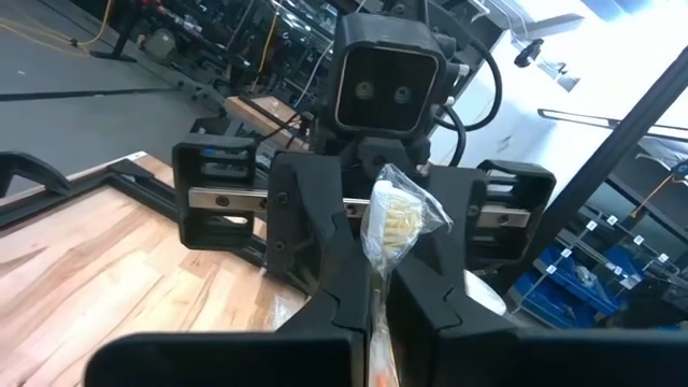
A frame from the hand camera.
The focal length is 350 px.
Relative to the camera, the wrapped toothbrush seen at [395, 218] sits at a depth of 9.9 cm.
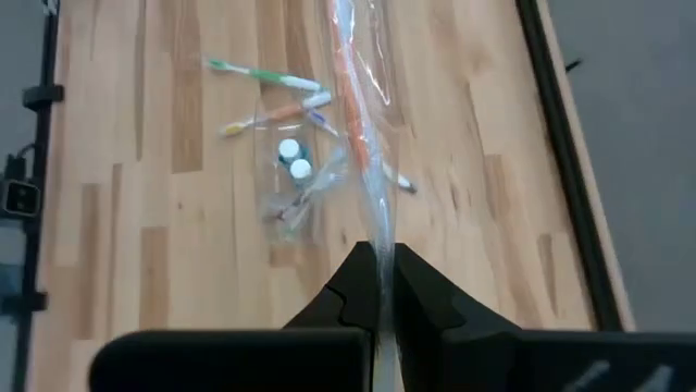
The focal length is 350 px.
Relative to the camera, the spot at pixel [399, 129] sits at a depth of 50.1 cm.
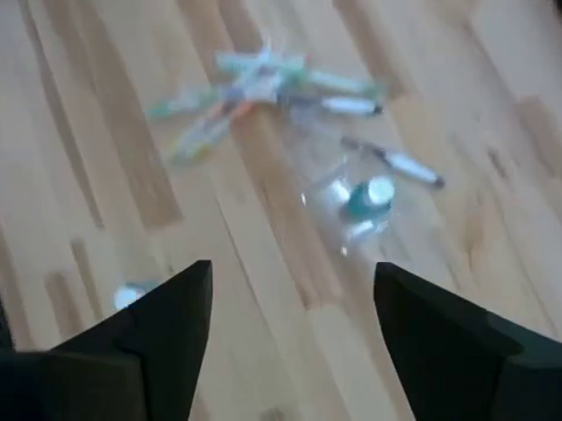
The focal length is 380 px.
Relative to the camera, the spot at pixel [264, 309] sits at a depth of 41.1 cm.
